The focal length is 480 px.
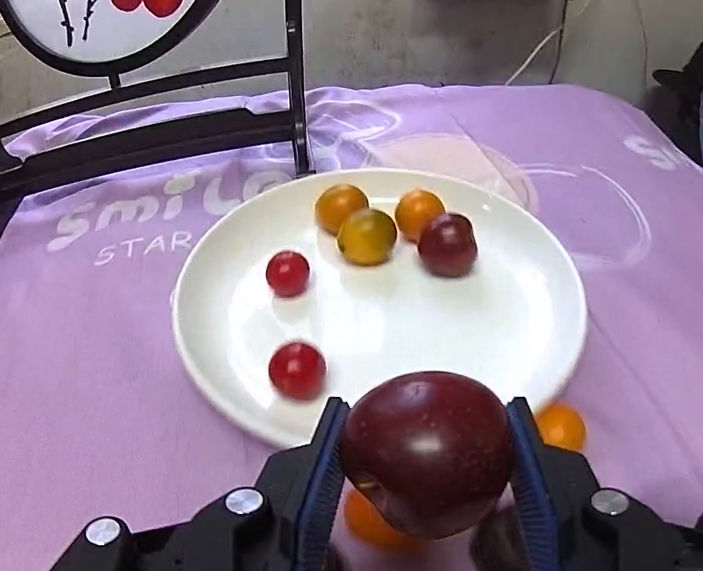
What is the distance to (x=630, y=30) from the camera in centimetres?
98.9

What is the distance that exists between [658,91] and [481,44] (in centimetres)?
57.3

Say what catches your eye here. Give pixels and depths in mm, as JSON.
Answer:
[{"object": "dark red apple", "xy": [427, 454], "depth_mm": 90}, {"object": "white plate", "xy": [510, 342], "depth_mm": 283}]

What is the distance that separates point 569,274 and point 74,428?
0.331 metres

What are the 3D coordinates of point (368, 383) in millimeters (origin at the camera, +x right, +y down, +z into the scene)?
(9, 55, 268)

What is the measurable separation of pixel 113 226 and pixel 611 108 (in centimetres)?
59.6

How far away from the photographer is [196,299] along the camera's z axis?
29.6cm

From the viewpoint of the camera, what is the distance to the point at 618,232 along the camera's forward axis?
14.01 inches

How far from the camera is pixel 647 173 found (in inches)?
16.56

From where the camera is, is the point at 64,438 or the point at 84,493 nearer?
the point at 84,493

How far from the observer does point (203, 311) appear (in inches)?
11.54

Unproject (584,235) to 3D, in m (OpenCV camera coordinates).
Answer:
(0.187, -0.041, 0.354)

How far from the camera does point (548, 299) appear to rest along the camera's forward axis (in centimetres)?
29.4

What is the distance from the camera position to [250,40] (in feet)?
3.091

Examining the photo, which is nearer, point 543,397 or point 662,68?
point 543,397

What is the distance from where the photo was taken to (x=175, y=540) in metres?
0.078

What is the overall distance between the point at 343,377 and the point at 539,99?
46.3cm
